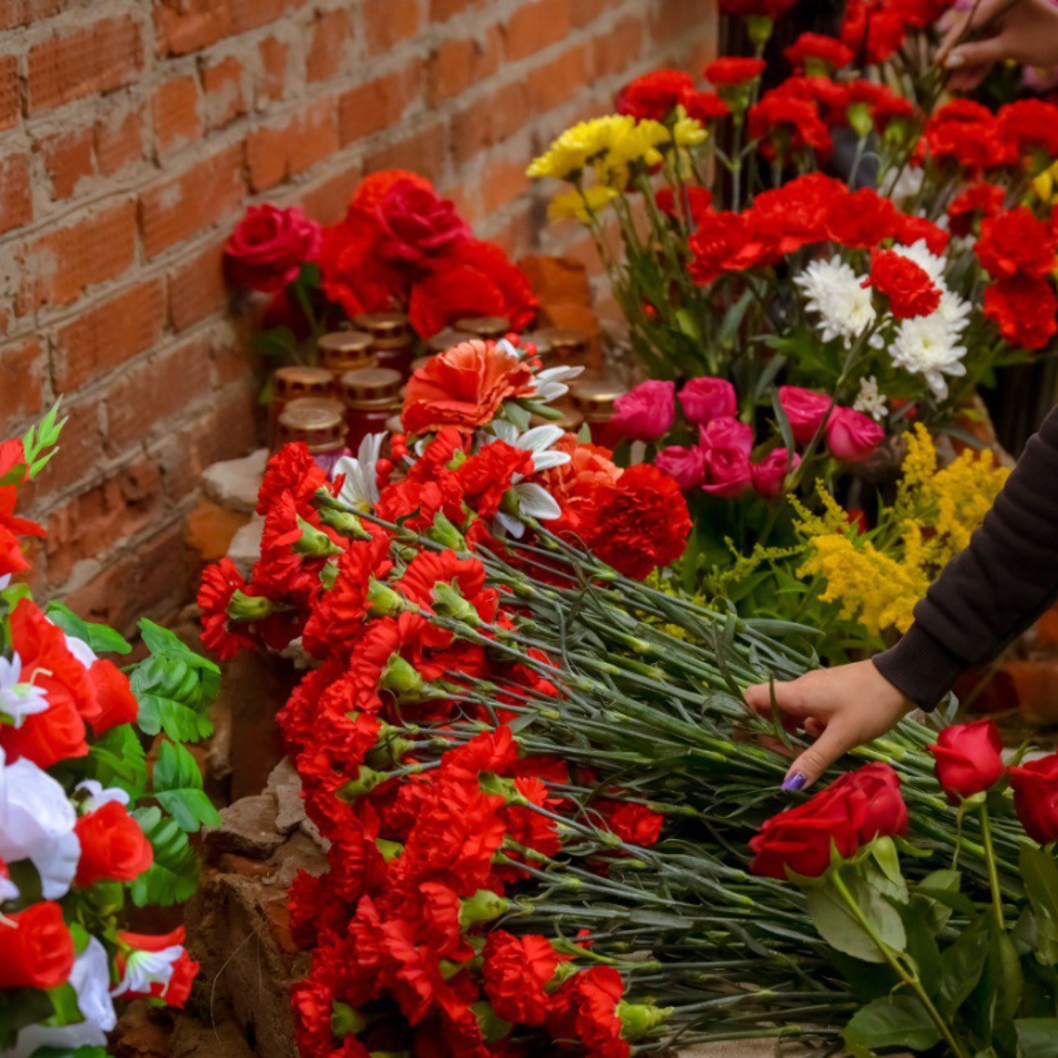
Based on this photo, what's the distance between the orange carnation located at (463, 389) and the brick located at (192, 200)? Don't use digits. Sixty-four centimetres
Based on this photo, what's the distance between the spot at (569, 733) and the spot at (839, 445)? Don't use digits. Fifty-four centimetres
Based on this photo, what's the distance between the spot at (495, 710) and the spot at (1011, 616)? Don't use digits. Forty-two centimetres
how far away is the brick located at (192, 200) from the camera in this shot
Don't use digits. Two hundred fifty-nine centimetres
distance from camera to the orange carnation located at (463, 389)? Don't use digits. Two hundred ten centimetres
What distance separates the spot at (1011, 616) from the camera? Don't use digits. One hundred eighty-six centimetres
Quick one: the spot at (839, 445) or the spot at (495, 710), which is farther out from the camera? The spot at (839, 445)
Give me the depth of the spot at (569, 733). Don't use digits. One hundred ninety centimetres
